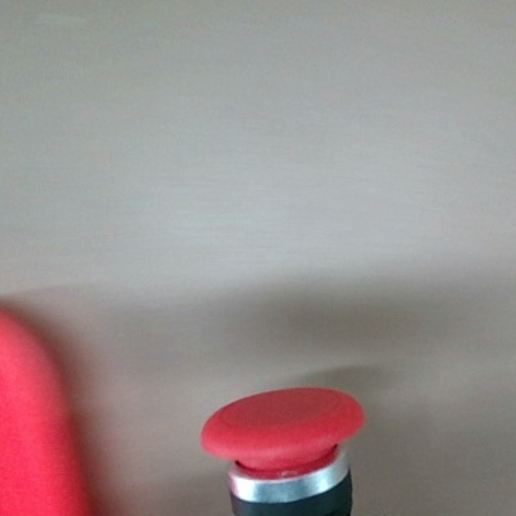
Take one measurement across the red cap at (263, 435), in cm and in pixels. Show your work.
Physical span: about 3.7 cm
Edges: (202, 444), (363, 421)
Apparent span = sqrt((363 - 202)^2 + (444 - 421)^2) = 163 px
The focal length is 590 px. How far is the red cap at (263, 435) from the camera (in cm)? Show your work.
Distance from the camera = focal length * physical span / apparent span = 590 * 3.7 / 163 = 13.4 cm
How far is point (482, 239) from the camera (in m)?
0.216
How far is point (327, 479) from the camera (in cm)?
12.9
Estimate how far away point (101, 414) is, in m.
0.217
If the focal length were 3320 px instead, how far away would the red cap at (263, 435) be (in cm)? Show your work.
Distance from the camera = focal length * physical span / apparent span = 3320 * 3.7 / 163 = 75.4 cm
